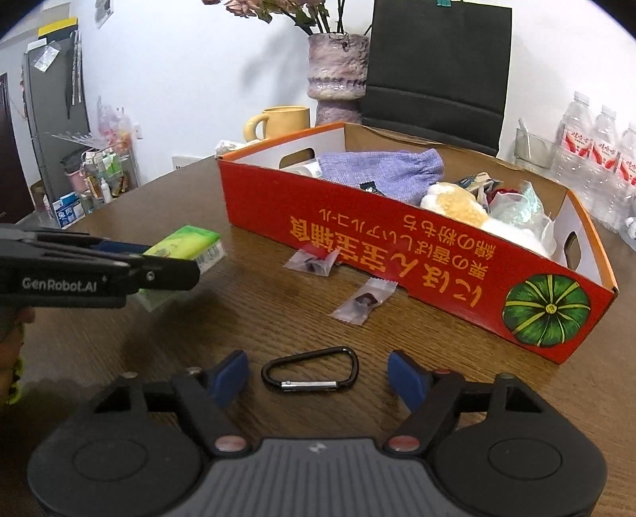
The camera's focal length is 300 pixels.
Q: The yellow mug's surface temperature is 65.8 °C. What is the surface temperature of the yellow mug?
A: The yellow mug's surface temperature is 65.8 °C.
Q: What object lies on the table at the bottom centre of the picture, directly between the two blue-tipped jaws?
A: A black carabiner
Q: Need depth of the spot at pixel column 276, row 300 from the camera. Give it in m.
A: 0.207 m.
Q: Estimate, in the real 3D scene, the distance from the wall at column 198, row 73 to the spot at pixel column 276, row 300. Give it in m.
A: 1.050 m.
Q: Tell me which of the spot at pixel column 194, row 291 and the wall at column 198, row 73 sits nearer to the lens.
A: The spot at pixel column 194, row 291.
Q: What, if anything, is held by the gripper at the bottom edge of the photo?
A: Nothing
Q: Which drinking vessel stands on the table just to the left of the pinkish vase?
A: A yellow mug
